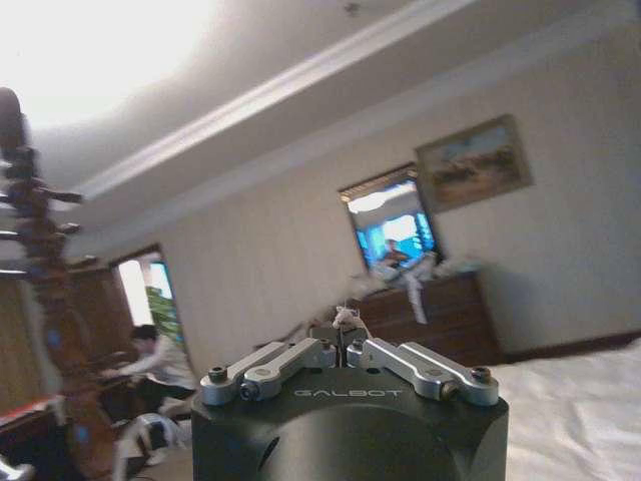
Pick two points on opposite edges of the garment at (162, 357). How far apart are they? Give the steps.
Actual size ≈ 41.8 cm
Endpoints: (157, 381), (167, 337)
Apparent size = √((167 - 157)² + (381 - 337)²) = 45 px
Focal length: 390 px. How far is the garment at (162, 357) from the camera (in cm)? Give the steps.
Depth = focal length × actual size / apparent size = 390 × 41.8 / 45 = 362.3 cm
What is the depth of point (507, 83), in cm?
323.9
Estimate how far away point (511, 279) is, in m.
3.29
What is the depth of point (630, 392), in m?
1.08
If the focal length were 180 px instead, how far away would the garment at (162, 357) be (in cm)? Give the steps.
Depth = focal length × actual size / apparent size = 180 × 41.8 / 45 = 167.2 cm
